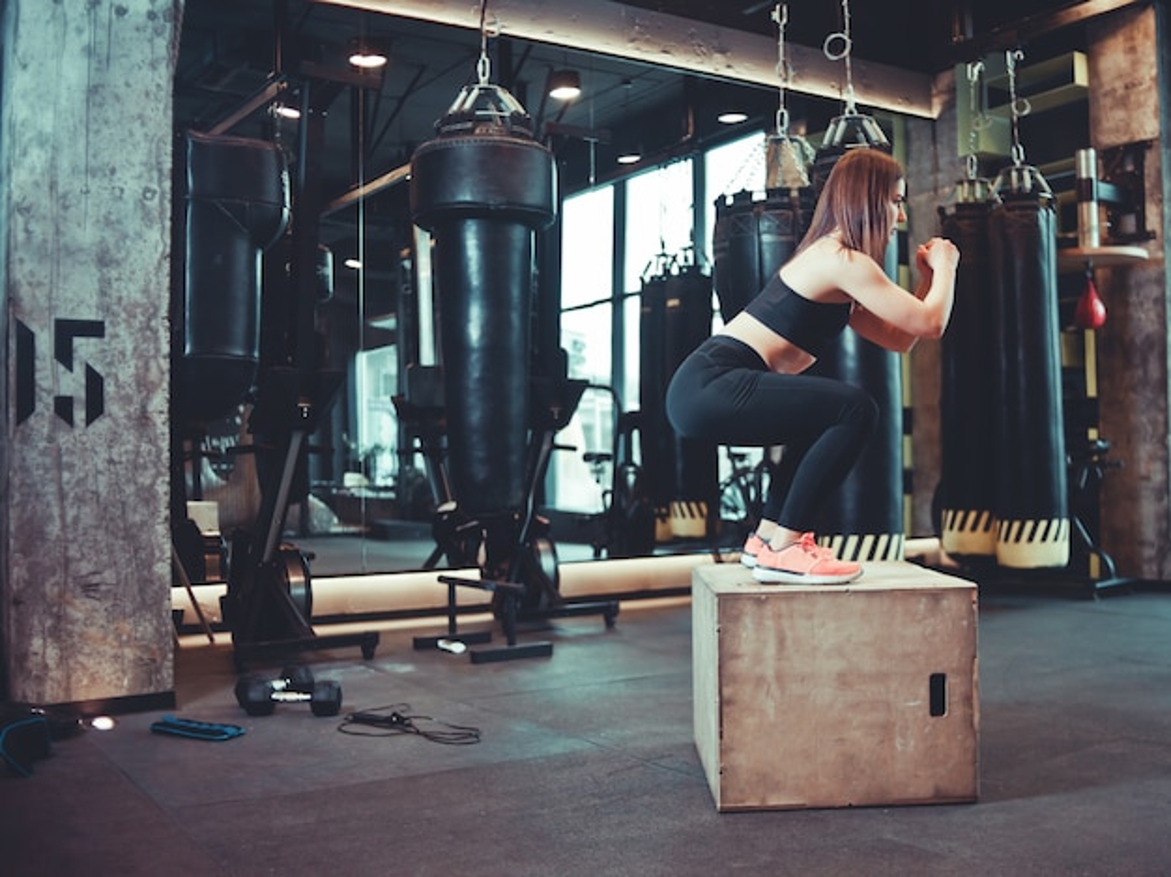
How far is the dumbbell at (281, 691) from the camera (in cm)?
396.8
